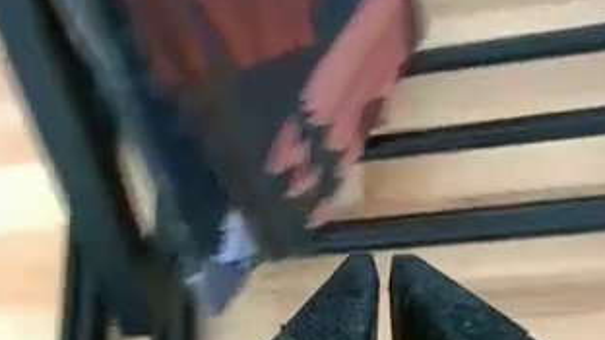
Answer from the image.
<question>Camera distance of the surface at (35,117) (mm)? Digits only.</question>
<answer>178</answer>
<question>Camera distance of the surface at (592,203) (mm)? Digits only.</question>
<answer>222</answer>
<question>Camera distance of the surface at (31,263) (mm)? Digits only.</question>
<answer>381</answer>
<question>Camera distance of the surface at (573,80) (mm)? Digits only.</question>
<answer>345</answer>
<question>Camera distance of the surface at (351,6) (mm)? Digits only.</question>
<answer>252</answer>
